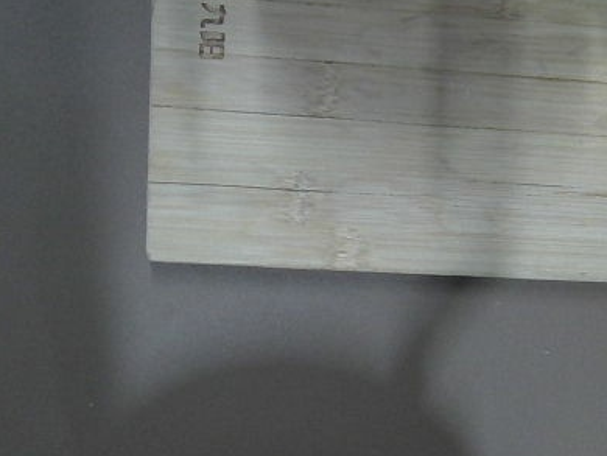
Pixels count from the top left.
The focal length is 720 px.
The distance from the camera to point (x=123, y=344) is 0.32 m.
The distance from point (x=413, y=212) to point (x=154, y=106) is 0.12 m.
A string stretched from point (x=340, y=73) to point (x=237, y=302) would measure 0.11 m.
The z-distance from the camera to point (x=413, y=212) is 0.31 m.
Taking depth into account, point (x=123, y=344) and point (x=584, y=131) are 0.22 m apart.
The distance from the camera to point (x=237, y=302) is 0.32 m.
